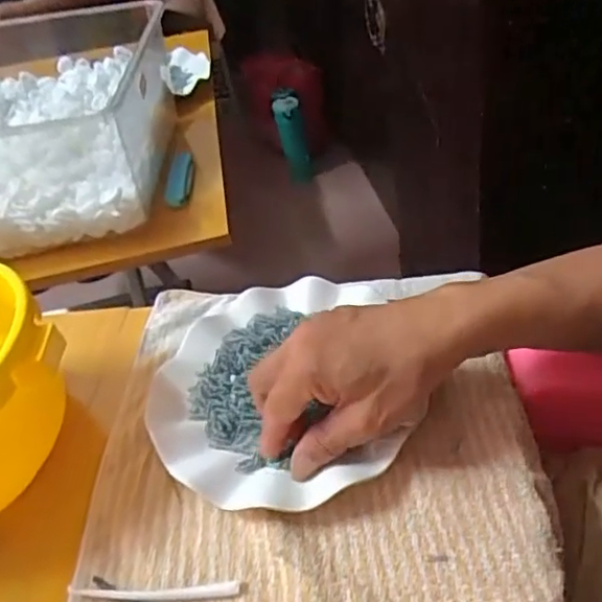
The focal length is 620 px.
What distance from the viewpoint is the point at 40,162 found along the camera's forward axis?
65.9 centimetres

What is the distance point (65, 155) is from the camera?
66.0cm

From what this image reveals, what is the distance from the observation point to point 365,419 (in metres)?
0.358

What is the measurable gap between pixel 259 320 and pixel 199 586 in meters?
0.184

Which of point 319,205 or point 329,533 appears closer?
point 329,533

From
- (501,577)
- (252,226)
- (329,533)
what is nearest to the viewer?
(501,577)

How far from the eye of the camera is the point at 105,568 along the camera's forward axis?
394mm

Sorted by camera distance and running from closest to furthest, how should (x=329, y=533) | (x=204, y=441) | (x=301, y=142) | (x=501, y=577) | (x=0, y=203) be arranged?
(x=501, y=577), (x=329, y=533), (x=204, y=441), (x=0, y=203), (x=301, y=142)

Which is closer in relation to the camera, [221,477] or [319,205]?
[221,477]

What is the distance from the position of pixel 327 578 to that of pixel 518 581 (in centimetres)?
10.3

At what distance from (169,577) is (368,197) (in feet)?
4.614

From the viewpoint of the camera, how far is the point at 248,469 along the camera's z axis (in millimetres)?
406

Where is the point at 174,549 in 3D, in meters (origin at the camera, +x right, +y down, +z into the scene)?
(-0.071, 0.142, 0.392)

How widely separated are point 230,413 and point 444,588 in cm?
17.4

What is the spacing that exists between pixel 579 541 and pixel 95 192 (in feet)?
1.650

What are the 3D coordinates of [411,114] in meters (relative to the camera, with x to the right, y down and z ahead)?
(0.285, -0.481, 1.539)

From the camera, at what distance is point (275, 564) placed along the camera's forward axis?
0.370 m

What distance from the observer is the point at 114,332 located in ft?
1.832

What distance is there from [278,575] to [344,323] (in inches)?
5.61

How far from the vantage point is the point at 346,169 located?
64.02 inches

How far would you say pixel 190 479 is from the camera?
39.1 centimetres

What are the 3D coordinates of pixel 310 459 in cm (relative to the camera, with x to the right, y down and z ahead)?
(0.8, 9.3, 38.6)

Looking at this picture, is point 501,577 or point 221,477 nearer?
point 501,577
